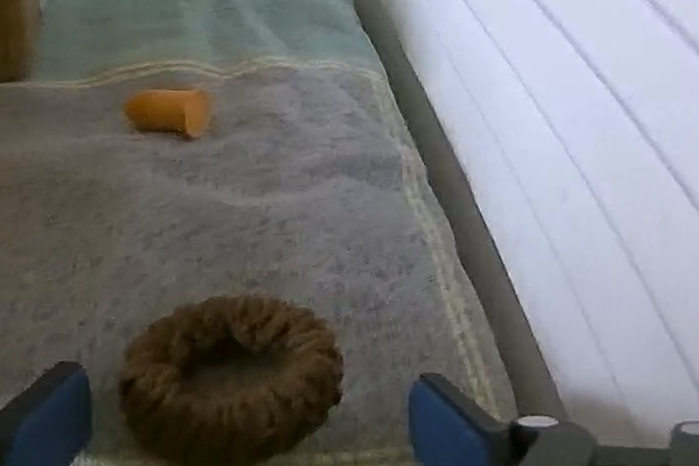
<question>If each half of the frame held a separate inventory, which half's inventory, right or left, would contain the brown scrunchie?</question>
<answer>left</answer>
<question>To get rid of the brown scrunchie with a single half-width crop, which side should I cut away, left or right?</question>
<answer>left</answer>
